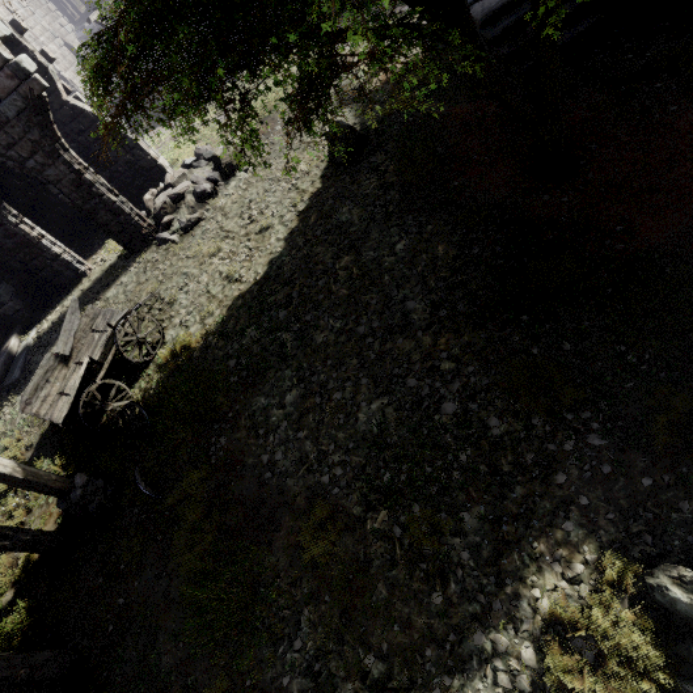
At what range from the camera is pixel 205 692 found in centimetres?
601

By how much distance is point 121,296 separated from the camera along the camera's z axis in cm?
1278

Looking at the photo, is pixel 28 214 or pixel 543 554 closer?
pixel 543 554

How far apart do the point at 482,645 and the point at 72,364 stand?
1069 cm

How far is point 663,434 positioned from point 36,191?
19342 mm

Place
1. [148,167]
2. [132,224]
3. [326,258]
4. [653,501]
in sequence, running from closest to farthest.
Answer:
[653,501]
[326,258]
[132,224]
[148,167]

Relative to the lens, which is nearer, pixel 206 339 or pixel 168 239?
pixel 206 339

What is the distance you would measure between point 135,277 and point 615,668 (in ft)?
45.4

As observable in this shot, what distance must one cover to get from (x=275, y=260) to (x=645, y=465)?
334 inches

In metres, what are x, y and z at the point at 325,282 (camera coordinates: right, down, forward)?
(-0.47, -1.45, 9.34)

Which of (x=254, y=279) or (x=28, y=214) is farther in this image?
(x=28, y=214)

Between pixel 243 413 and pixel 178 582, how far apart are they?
3.01 meters

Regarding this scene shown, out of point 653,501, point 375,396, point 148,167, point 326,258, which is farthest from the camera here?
point 148,167

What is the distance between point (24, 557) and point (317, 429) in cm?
713

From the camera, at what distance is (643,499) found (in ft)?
16.2

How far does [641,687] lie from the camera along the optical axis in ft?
13.9

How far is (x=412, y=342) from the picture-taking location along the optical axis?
24.7 ft

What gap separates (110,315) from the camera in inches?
426

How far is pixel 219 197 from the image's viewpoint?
13.3 m

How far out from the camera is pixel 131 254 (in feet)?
45.1

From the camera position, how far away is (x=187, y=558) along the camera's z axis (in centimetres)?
722

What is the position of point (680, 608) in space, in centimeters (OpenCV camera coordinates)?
(317, 248, 405)

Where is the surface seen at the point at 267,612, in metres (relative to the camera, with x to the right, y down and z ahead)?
(-1.16, 3.92, 6.29)
